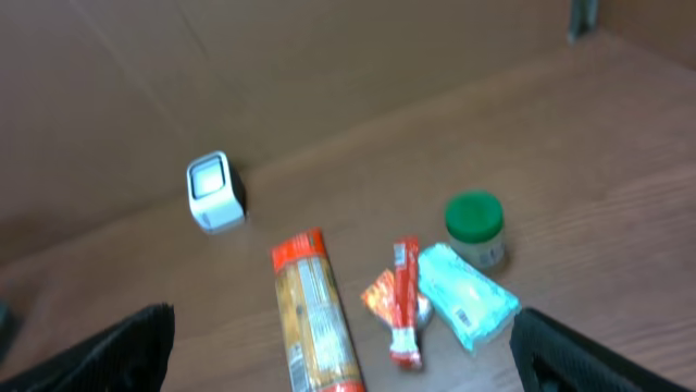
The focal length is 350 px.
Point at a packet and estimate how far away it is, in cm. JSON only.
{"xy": [476, 306], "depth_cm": 39.6}
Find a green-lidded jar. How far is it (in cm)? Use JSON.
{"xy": [474, 221], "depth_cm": 40.1}
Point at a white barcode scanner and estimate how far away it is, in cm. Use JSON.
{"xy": [215, 186], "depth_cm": 66.9}
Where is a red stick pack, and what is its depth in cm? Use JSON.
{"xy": [405, 352], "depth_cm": 37.9}
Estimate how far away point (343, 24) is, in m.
0.63
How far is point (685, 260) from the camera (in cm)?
37.4
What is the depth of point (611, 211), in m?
0.44
